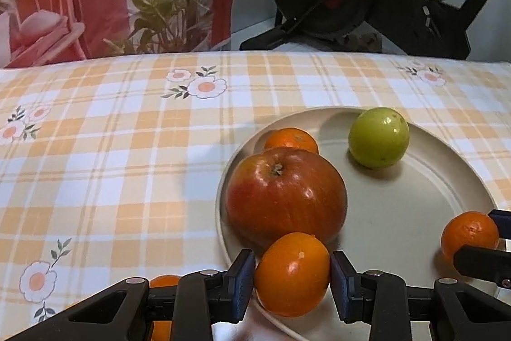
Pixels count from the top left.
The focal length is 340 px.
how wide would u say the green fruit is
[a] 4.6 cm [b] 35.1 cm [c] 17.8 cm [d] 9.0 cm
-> a
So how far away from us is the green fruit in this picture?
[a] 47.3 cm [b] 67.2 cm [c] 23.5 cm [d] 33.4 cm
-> c
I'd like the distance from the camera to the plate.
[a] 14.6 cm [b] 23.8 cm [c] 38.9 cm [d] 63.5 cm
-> b
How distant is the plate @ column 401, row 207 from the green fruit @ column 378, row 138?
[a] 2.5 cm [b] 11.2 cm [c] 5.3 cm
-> c
